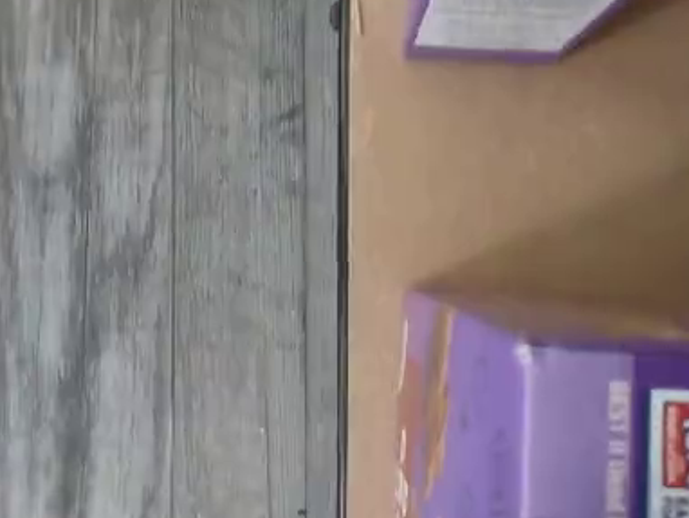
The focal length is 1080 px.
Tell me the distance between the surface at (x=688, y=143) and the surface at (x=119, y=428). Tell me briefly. That's roughly 0.218 meters.
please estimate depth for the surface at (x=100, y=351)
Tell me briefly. Around 0.393 meters.
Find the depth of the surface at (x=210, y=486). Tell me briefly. Approximately 0.394 meters.
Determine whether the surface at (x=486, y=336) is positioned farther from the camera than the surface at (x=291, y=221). no
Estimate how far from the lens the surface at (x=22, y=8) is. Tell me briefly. The surface at (x=22, y=8) sits about 0.391 meters away.
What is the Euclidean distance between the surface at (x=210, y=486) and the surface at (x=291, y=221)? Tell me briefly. My estimate is 0.099 meters.
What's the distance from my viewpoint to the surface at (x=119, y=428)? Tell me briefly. Close to 0.393 meters.
